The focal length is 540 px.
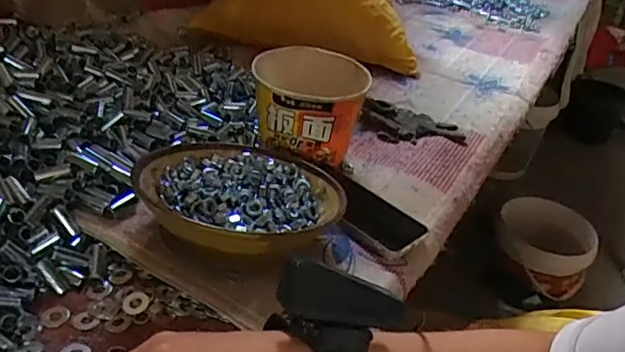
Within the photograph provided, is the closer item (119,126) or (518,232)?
(119,126)

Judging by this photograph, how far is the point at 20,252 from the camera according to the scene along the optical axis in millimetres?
457

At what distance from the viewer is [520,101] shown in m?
0.954

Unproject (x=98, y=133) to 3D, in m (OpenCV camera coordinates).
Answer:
(-0.235, -0.046, 0.596)

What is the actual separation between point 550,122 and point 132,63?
1289 mm

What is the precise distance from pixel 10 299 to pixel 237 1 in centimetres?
72.3

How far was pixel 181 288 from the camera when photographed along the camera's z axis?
46.5cm

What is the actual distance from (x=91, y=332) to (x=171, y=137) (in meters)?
0.250

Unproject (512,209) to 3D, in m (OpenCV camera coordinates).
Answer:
(0.437, 0.073, 1.191)

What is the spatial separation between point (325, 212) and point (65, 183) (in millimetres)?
248

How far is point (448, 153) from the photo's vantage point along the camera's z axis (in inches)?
30.37

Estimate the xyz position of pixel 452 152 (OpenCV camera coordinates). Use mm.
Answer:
(199, -34, 776)

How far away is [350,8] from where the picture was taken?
97.5cm

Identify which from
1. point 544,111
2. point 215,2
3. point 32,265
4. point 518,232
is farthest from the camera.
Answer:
point 544,111

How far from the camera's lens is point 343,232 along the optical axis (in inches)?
21.79

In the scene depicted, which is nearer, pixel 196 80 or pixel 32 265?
pixel 32 265

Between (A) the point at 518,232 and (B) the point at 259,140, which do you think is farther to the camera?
(A) the point at 518,232

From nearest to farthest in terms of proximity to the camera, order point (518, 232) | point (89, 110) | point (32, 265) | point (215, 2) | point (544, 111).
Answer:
point (32, 265) < point (89, 110) < point (215, 2) < point (518, 232) < point (544, 111)

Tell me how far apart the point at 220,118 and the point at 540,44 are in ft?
2.722

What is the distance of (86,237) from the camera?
49.9cm

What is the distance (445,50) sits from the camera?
1.143m

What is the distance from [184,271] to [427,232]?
0.255 metres

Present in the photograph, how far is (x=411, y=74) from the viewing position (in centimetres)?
100.2
